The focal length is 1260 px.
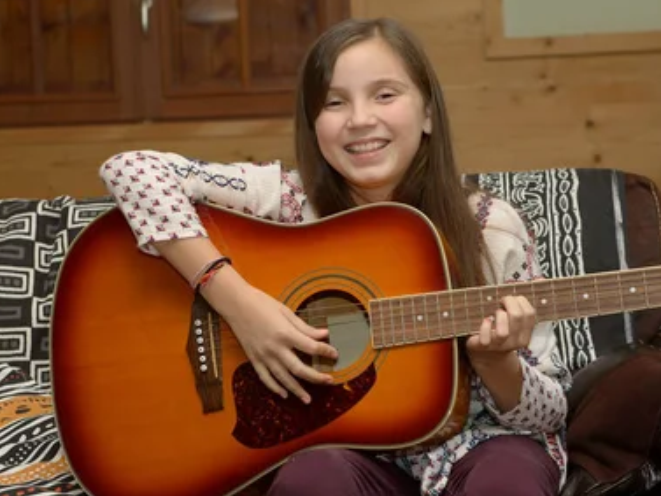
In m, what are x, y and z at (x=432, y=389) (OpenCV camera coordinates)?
(0.13, 0.18, 1.59)

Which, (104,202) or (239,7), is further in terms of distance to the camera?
(239,7)

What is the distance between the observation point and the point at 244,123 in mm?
3692

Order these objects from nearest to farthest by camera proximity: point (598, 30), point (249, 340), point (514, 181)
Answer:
1. point (249, 340)
2. point (514, 181)
3. point (598, 30)

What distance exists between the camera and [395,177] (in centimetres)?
182

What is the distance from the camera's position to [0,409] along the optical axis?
2062 mm

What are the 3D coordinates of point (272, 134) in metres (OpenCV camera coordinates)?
(-0.17, -0.33, 3.68)

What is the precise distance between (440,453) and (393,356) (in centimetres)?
16

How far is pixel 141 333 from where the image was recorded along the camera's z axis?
5.66 feet

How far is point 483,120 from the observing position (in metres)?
3.65

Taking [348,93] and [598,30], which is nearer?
[348,93]

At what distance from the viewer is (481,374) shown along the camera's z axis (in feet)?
5.37

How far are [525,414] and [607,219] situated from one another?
25.5 inches

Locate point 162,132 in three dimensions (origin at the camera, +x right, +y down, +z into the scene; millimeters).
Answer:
(-490, -337, 3695)

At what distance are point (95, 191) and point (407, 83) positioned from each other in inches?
82.6

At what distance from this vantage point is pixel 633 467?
1668 millimetres

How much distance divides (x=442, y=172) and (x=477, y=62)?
1.90m

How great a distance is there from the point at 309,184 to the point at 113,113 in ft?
6.48

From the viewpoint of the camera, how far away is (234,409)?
5.45 ft

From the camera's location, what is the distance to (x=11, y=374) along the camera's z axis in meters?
2.20

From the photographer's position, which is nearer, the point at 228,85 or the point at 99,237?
the point at 99,237

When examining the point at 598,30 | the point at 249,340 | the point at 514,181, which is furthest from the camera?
the point at 598,30

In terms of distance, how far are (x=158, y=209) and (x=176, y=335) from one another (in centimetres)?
17
